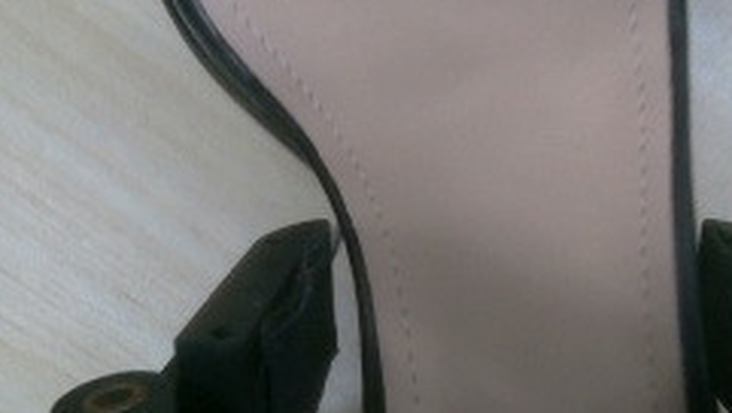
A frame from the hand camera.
measured depth of pixel (16, 159):
13 cm
Euclidean pixel (378, 253)–pixel (438, 110):
2 cm
which farther pixel (180, 59) or pixel (378, 253):
pixel (180, 59)
line length pixel (253, 56) to pixel (180, 59):
4 cm
pixel (253, 56) depth value:
10 cm
pixel (438, 110) distance to camera:
9 cm
line length pixel (238, 332) to pixel (147, 56):
7 cm
pixel (238, 332) depth:
7 cm
